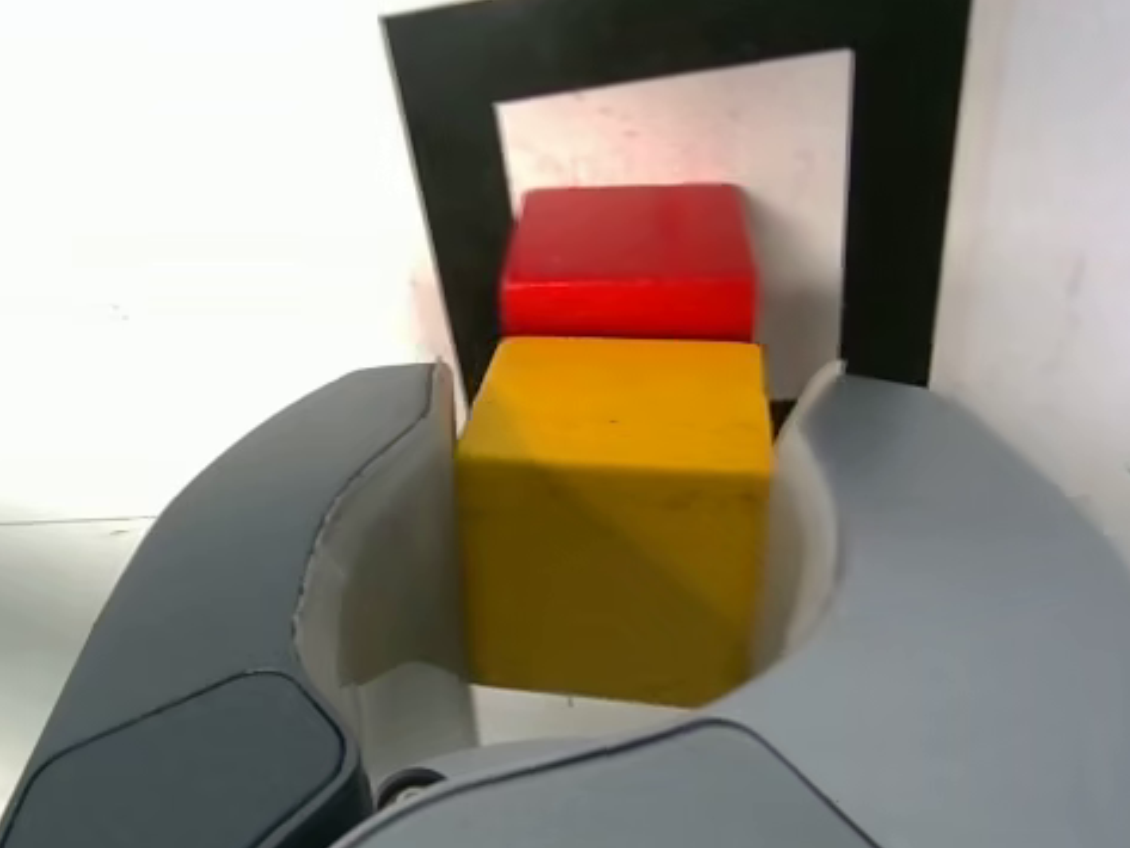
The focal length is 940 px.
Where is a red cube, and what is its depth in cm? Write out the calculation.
Location: (648, 261)
Edge pixels: (505, 262), (753, 262)
Span in pixels = 753 - 505 = 248 px
Actual span: about 4.0 cm
Distance = focal length * actual span / span in pixels = 940 * 4.0 / 248 = 15.2 cm
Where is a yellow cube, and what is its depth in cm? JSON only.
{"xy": [615, 457], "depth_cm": 11.6}
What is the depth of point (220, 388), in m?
0.219
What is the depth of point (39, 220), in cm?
20.0
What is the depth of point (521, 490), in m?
0.118
